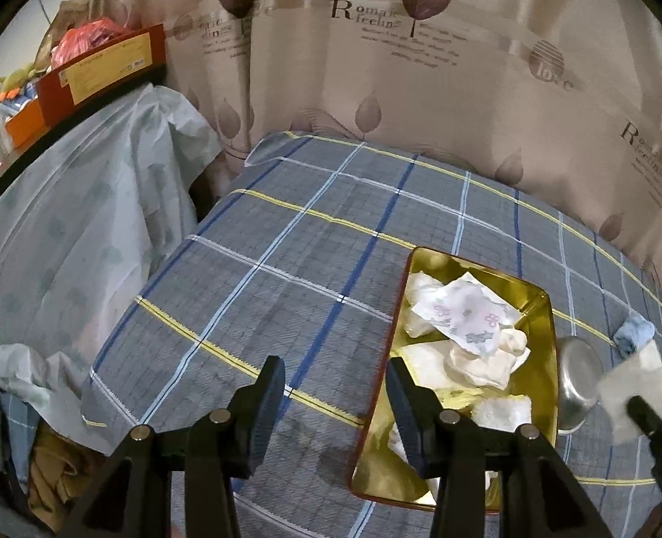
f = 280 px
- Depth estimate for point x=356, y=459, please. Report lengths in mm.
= 152
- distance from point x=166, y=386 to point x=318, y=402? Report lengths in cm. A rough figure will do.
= 15
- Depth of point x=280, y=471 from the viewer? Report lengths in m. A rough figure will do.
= 0.18
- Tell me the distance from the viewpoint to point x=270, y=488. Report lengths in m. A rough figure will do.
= 0.17
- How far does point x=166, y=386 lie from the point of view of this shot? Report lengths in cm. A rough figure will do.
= 21
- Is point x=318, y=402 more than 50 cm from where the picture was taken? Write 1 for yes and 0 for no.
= 0
